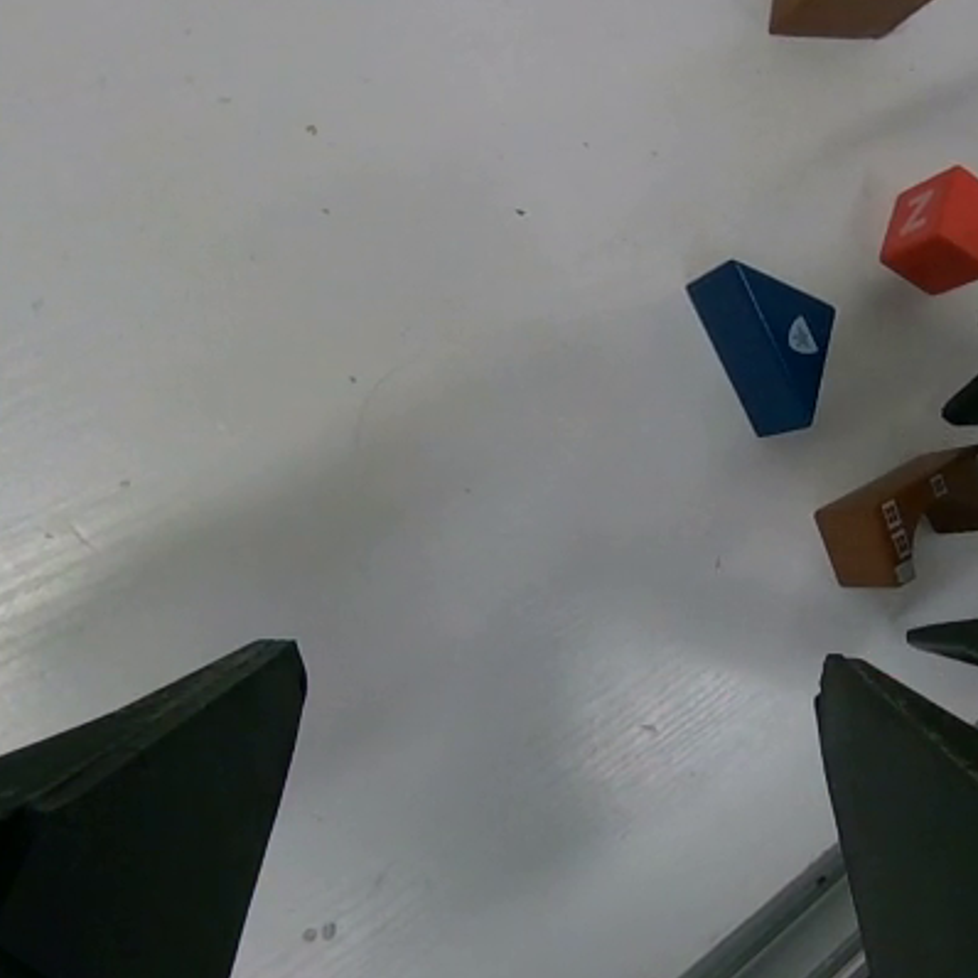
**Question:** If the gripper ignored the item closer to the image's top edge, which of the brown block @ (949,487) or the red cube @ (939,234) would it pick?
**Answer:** the brown block

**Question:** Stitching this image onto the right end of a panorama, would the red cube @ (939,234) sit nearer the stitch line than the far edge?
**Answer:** no

